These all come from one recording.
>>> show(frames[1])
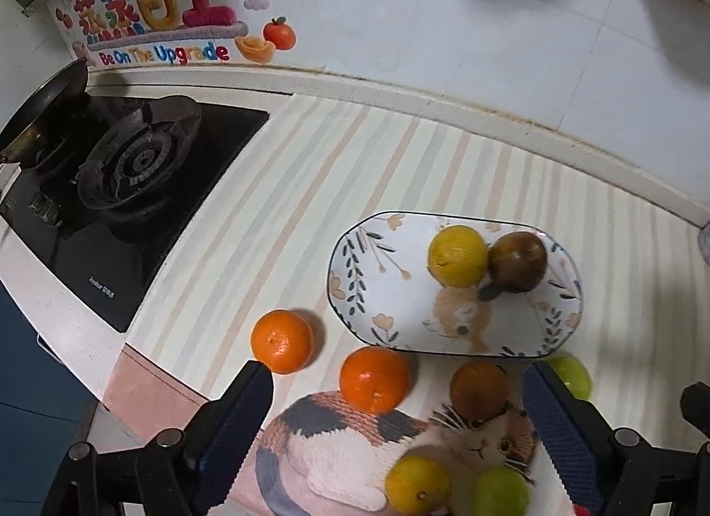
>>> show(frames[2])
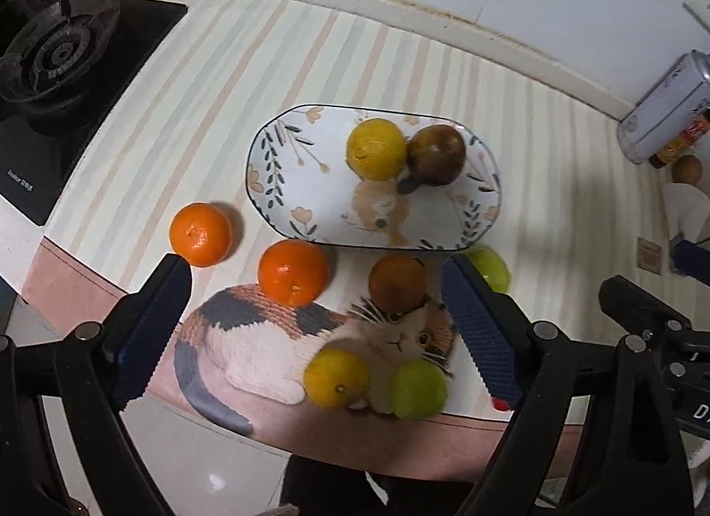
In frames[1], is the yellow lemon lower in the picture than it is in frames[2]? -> Yes.
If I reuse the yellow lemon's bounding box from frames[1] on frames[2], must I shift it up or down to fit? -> Up.
